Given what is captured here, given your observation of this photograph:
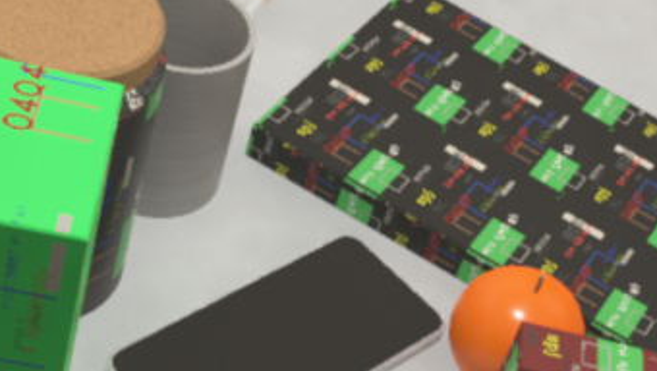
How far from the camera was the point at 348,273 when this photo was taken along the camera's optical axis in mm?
787

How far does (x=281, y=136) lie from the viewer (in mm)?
827

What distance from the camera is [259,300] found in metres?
0.762

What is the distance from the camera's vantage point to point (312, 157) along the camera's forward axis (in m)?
0.821

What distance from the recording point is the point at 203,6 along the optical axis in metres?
0.789

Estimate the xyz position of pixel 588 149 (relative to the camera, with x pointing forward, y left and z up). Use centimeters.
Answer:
(87.4, -13.5, 1.9)

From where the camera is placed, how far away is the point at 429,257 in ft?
2.670

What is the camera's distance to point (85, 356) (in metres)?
0.728

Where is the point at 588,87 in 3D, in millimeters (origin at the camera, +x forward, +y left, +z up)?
(912, -141, 53)

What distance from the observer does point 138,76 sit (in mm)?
655
